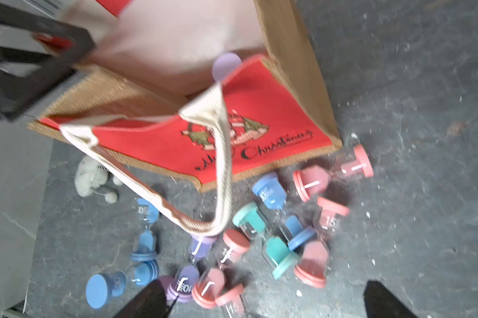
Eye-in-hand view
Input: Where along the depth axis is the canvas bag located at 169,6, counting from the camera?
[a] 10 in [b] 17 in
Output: a
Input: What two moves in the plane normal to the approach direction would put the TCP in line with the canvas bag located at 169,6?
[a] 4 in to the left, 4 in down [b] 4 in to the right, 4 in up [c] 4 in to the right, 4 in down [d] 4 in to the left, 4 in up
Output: d
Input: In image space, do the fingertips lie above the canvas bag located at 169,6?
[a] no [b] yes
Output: a
